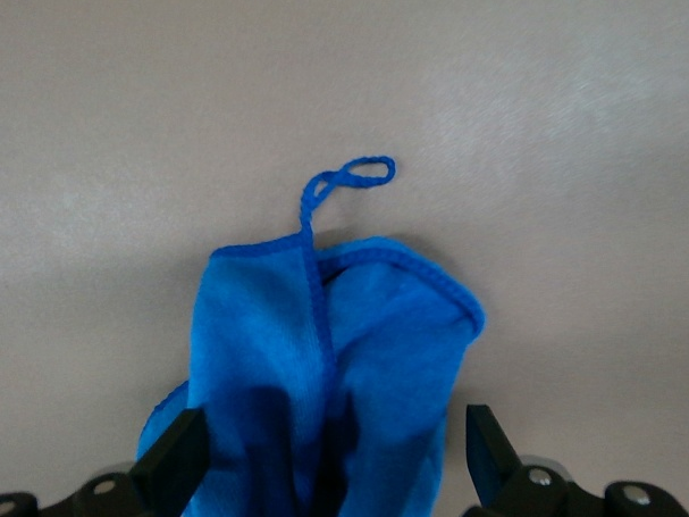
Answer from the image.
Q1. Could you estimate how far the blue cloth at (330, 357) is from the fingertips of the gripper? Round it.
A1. 3 centimeters

